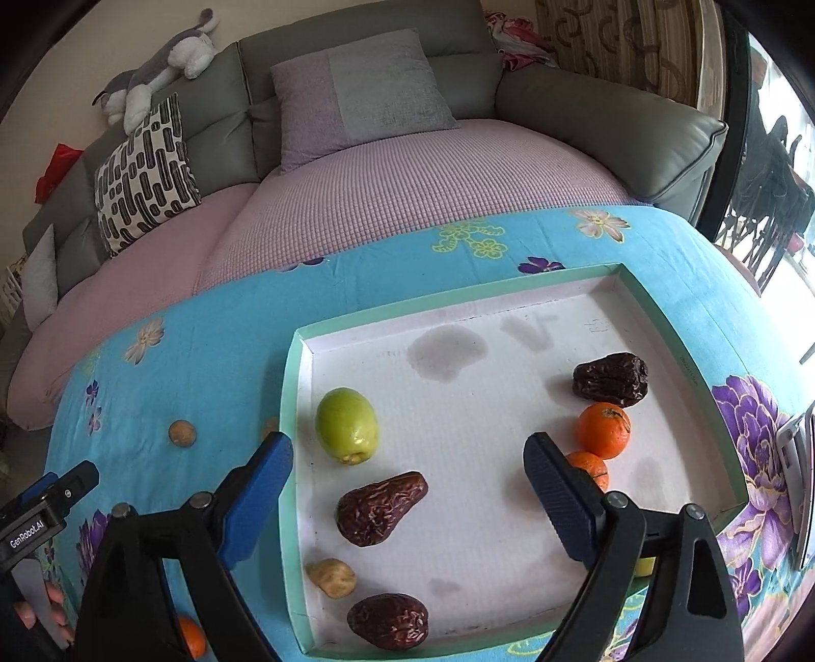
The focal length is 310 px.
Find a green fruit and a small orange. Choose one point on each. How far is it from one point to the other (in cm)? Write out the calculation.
Green fruit: at (346, 419), depth ≈ 17.5 cm
Small orange: at (604, 426), depth ≈ 14.7 cm
Offset across the image ≈ 14.6 cm
Depth offset = 17.5 − 14.7 = 2.8 cm
Straight-line distance = √(offset across the image² + depth offset²) = √(14.6² + 2.8²) = 14.9 cm
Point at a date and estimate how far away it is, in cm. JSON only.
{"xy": [369, 513], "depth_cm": 14.7}
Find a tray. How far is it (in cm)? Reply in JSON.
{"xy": [459, 373], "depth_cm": 22.1}
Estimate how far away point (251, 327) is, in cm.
29.1
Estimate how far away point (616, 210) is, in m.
0.320
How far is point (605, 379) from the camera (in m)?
0.173
